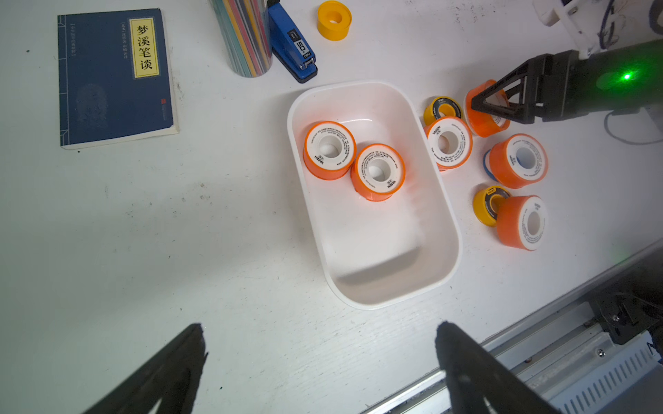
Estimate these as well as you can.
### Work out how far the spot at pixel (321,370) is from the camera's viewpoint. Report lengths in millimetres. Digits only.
271

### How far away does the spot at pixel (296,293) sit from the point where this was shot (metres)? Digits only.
0.285

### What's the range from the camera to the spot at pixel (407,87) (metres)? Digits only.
0.380

